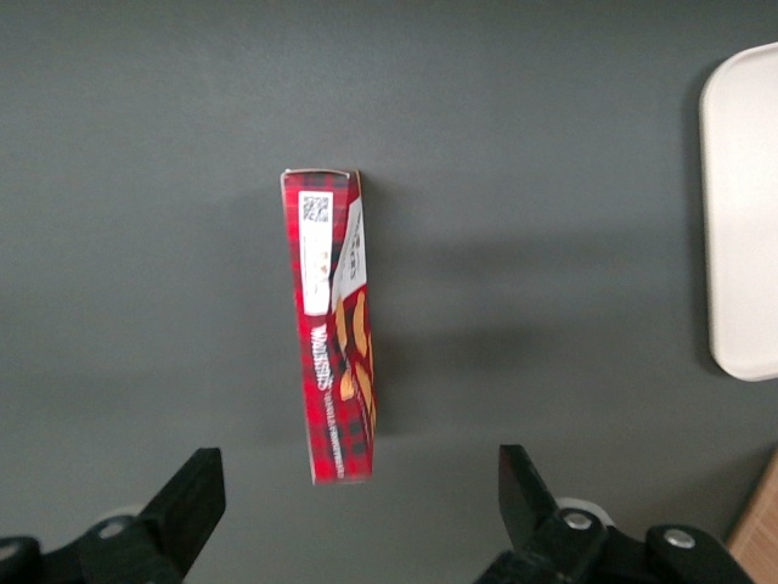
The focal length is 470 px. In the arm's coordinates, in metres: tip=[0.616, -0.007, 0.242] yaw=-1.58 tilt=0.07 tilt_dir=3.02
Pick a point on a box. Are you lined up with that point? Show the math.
Box: pixel (331, 330)
Spot straight below the gripper: (378, 293)
Gap right in the image ≈ -0.027 m
Gap up in the image ≈ 0.000 m
Image right, in the arm's axes = (cos(yaw), sin(yaw)) = (cos(-1.58), sin(-1.58)) = (-0.009, -1.000)
Image up, in the arm's axes = (-sin(yaw), cos(yaw)) = (1.000, -0.009)
Move = gap right × image right + gap up × image up = -0.027 × (-0.009, -1.000) + 0.000 × (1.000, -0.009) = (0.000, 0.027) m
New position = tip + move = (0.616, -0.007) + (0.000, 0.027) = (0.616, 0.020) m
Distance to move = √(0.000² + 0.027²) = 0.027 m
Lined up (within 0.02 m)? 0.027 ≥ 0.02, so no
